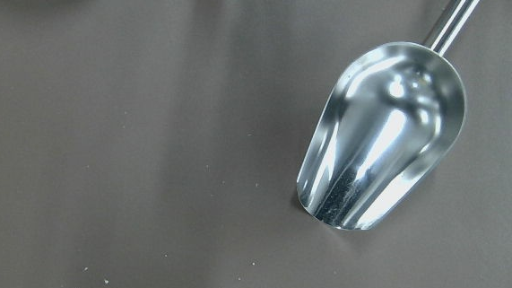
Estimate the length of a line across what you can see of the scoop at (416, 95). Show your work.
Real size ≈ 9.2 cm
Edge pixels: (351, 62), (464, 119)
Apparent size = √((464 - 351)² + (119 - 62)²) = 127 px
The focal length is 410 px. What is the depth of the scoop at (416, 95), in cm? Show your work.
Depth = focal length × real size / apparent size = 410 × 9.2 / 127 = 29.7 cm
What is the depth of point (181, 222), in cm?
33.4
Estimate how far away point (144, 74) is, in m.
0.352
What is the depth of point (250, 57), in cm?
35.2
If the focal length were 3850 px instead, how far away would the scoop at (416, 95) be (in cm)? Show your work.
Depth = focal length × real size / apparent size = 3850 × 9.2 / 127 = 278.9 cm
